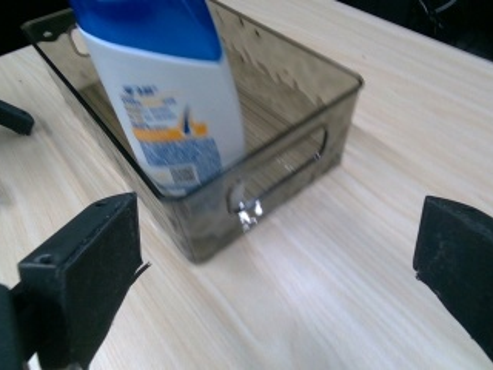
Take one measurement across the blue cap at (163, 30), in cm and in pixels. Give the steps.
Actual size ≈ 5.1 cm
Edges: (83, 30), (214, 30)
Apparent size = 214 − 83 = 131 px
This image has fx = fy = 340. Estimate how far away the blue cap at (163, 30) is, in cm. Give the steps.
Distance = focal length × actual size / apparent size = 340 × 5.1 / 131 = 13.2 cm
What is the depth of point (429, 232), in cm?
8.9
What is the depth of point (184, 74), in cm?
14.1
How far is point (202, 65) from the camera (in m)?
0.142
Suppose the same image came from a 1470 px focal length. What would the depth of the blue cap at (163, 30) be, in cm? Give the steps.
Distance = focal length × actual size / apparent size = 1470 × 5.1 / 131 = 57.2 cm
